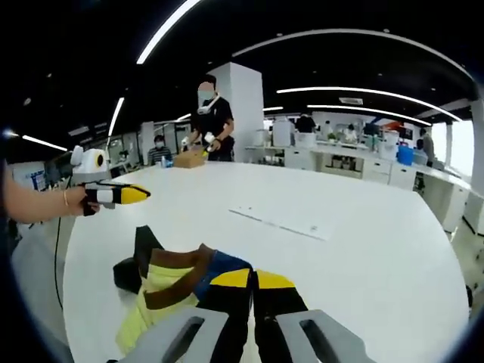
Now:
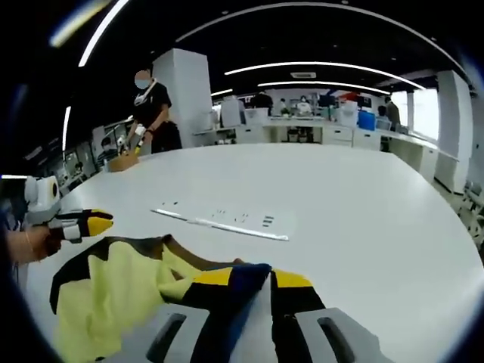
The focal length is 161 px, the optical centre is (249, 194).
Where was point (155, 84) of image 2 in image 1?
[218, 98]
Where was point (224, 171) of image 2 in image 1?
[282, 191]
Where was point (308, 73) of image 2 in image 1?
[355, 99]
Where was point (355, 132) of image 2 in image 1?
[393, 166]
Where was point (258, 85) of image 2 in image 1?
[307, 106]
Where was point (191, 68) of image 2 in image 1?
[246, 83]
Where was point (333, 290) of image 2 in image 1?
[345, 267]
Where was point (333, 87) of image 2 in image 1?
[378, 114]
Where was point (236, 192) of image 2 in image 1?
[293, 208]
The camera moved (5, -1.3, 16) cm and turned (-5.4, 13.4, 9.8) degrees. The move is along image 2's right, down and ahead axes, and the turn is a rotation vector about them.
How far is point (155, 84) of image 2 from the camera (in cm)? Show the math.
In image 1: (218, 98)
Lens distortion: too large to triangulate
Estimated depth: about 92.8 cm
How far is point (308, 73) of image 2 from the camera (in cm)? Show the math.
In image 1: (355, 99)
Lens distortion: too large to triangulate
Estimated depth: about 391.9 cm
